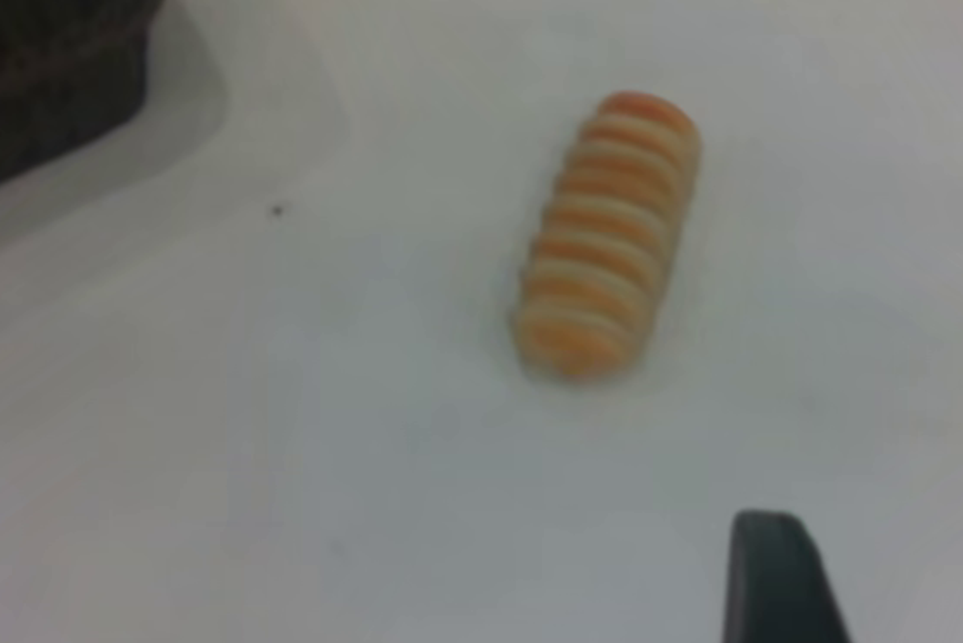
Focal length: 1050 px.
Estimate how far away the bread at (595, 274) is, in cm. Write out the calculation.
Real size ~ 14.2 cm
Endpoints: (561, 378), (656, 95)
Size in the image = sqrt((656 - 561)**2 + (378 - 95)**2) = 299 px
Distance from the camera = focal length * real size / size in the image = 1050 * 14.2 / 299 = 49.9 cm
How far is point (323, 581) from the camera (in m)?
0.446
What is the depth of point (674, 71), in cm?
54.8
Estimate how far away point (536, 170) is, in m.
0.527
